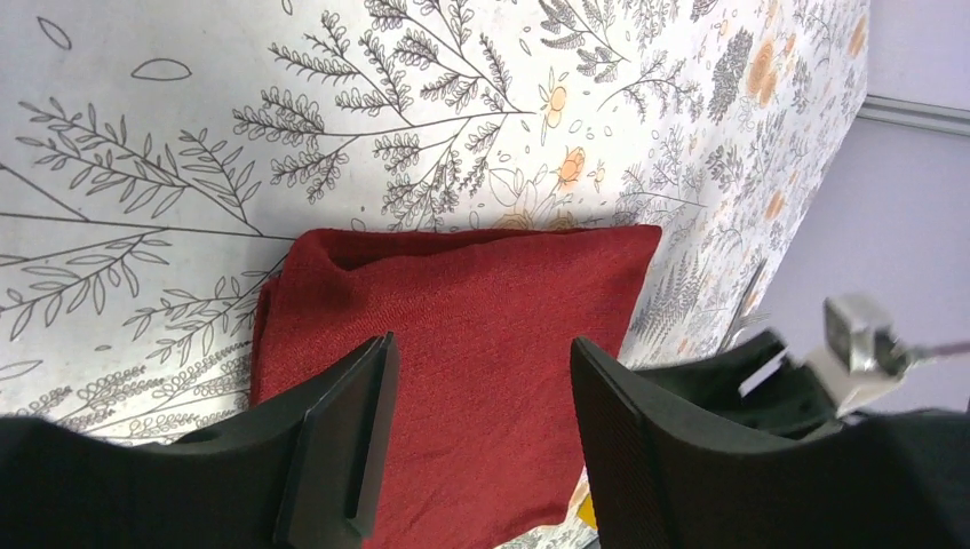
Prompt: gripper pushed 0.09 m where it points... still short of the dark red cloth near (483, 296)?
Response: no

Prompt: aligned with the dark red cloth near (483, 296) within 0.02 m?
Response: no

